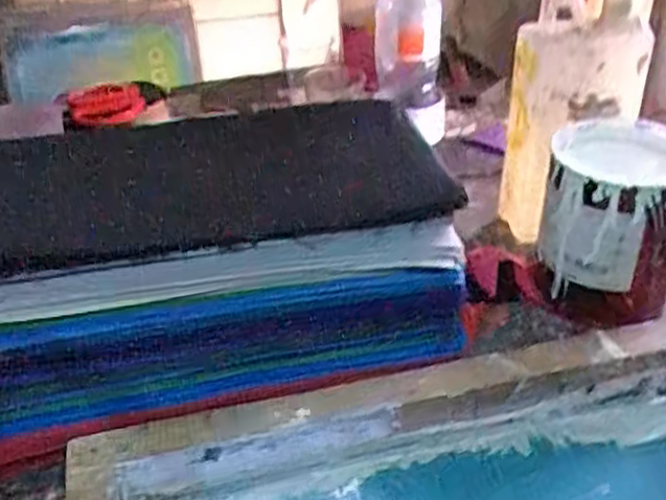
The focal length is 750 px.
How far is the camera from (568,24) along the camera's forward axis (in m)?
0.631

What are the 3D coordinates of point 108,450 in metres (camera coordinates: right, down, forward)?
(-0.143, 0.127, 0.472)

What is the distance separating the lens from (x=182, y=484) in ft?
1.571

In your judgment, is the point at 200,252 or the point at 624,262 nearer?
the point at 200,252

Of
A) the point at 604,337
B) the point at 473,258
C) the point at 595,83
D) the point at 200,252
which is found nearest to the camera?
the point at 200,252

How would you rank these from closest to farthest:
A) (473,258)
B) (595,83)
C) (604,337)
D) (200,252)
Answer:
1. (200,252)
2. (604,337)
3. (595,83)
4. (473,258)

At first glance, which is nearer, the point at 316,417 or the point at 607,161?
the point at 316,417

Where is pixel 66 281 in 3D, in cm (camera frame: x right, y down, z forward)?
(-16.1, 1.9, 44.6)

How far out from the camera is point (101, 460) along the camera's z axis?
0.467m

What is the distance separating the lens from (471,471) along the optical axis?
505 mm

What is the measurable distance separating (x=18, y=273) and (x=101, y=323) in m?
0.059

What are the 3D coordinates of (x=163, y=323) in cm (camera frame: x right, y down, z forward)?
(-10.8, 4.7, 47.5)

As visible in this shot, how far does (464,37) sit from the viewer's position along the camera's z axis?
46.75 inches

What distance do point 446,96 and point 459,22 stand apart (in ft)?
1.125

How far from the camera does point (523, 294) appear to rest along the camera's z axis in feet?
2.053

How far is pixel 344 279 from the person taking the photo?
49.7cm

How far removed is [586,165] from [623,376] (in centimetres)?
15.3

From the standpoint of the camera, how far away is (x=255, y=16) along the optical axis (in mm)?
1428

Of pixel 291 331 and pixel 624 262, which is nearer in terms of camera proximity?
pixel 291 331

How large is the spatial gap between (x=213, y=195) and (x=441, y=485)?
29.1 cm

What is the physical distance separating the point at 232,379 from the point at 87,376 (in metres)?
0.096

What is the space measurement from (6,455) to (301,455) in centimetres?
19.3

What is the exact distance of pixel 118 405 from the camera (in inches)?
19.51
